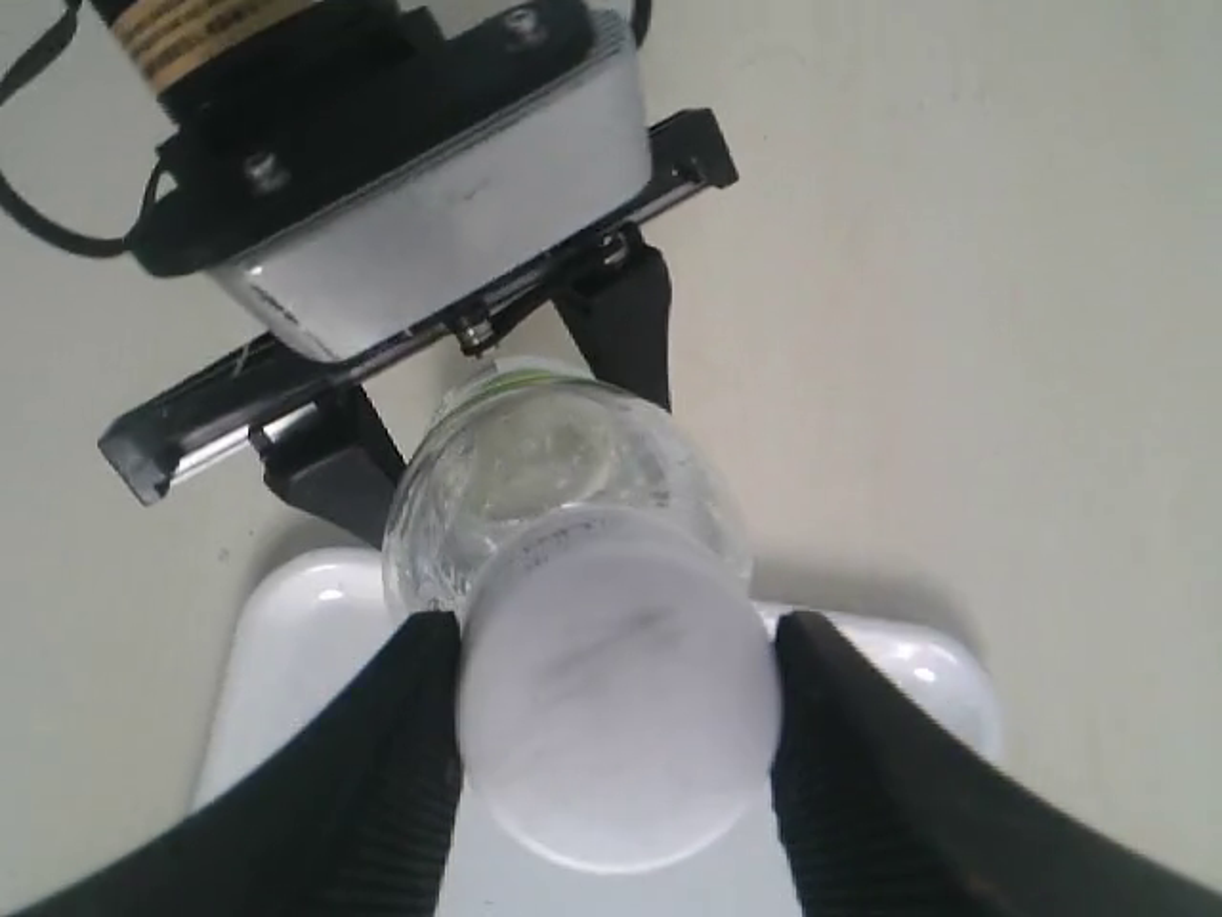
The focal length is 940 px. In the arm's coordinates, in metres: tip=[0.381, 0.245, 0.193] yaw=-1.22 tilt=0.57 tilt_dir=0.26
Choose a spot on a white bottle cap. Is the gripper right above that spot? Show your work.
White bottle cap: pixel (615, 709)
Where the gripper would land: (562, 645)
Error right in the image ≈ -0.003 m
Error up in the image ≈ -0.001 m
Image right, in the arm's axes = (cos(yaw), sin(yaw)) = (cos(-1.22), sin(-1.22)) = (0.344, -0.939)
Image up, in the arm's axes = (-sin(yaw), cos(yaw)) = (0.939, 0.344)
Move = error right · image right + error up · image up = -0.003 · (0.344, -0.939) + (-0.001) · (0.939, 0.344) = (-0.002, 0.002) m
Goal = tip + move = (0.381, 0.245) + (-0.002, 0.002) = (0.379, 0.247) m
Distance to move = √((-0.002)² + 0.002²) = 0.003 m
Lined up (within 0.02 m)? 0.003 < 0.02, so yes
